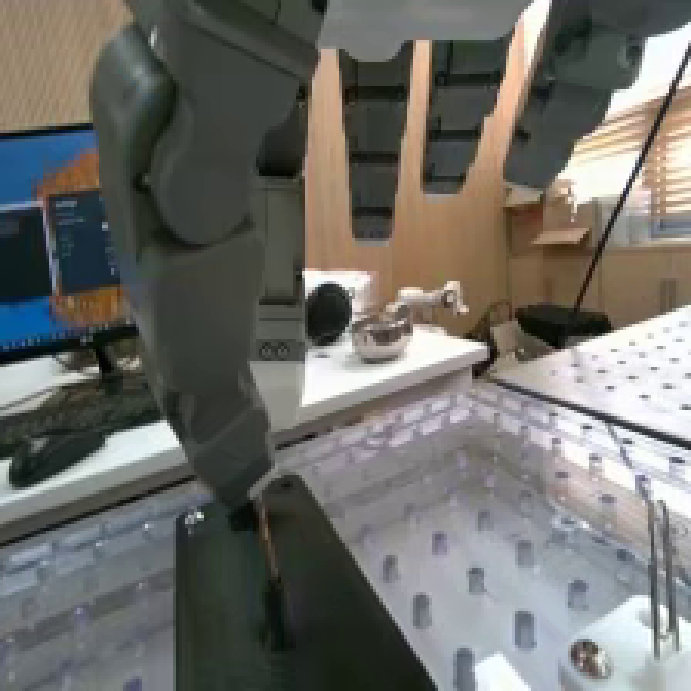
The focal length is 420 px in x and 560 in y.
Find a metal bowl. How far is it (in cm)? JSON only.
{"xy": [384, 337], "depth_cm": 73.1}
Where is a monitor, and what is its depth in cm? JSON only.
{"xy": [60, 288], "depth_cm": 81.2}
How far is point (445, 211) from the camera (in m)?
3.076
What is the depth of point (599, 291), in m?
2.617
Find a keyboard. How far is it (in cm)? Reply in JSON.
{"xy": [106, 405], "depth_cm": 71.0}
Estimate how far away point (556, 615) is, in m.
0.143
